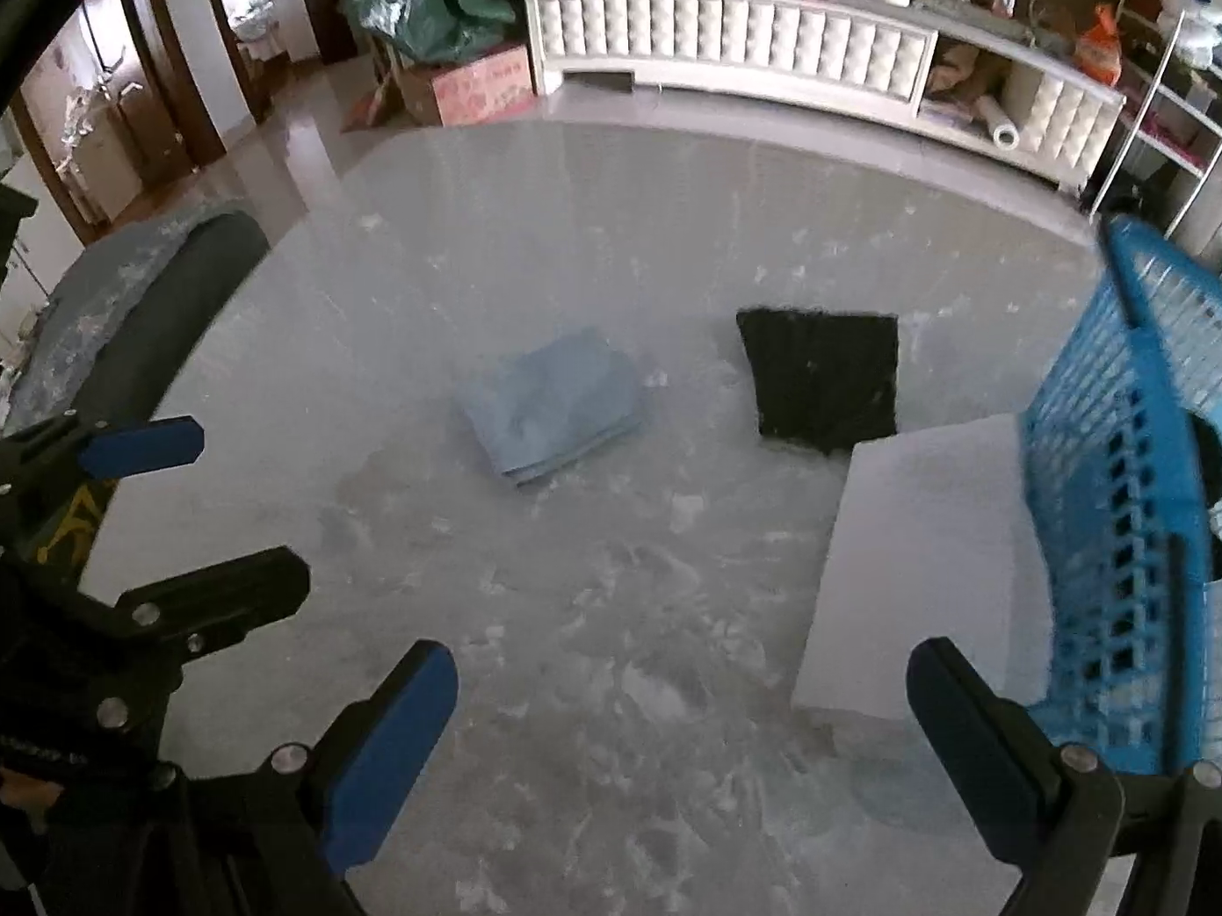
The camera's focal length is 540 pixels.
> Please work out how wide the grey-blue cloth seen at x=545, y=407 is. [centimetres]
The grey-blue cloth seen at x=545, y=407: about 7.9 cm.
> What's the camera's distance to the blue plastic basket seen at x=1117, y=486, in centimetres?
13.6 cm, roughly.
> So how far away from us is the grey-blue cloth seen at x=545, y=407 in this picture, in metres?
Approximately 0.236 m.
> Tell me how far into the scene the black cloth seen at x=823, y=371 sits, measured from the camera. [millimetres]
240 mm or so.
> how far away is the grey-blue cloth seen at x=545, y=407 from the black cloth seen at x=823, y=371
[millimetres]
About 129 mm.
